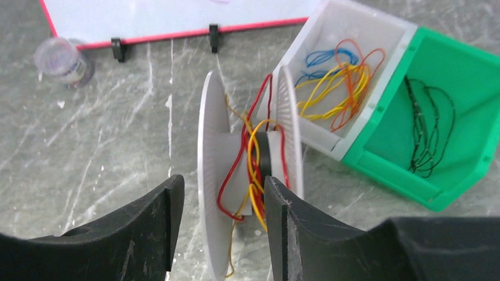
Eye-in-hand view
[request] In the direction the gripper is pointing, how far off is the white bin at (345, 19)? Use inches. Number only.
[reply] 11.3
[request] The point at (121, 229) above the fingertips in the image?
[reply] No.
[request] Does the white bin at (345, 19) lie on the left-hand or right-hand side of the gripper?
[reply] right
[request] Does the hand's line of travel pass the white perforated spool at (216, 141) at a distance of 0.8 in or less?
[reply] No.
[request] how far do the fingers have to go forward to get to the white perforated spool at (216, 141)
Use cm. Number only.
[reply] 6.9
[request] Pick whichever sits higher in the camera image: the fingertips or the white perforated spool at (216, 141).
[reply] The white perforated spool at (216, 141).
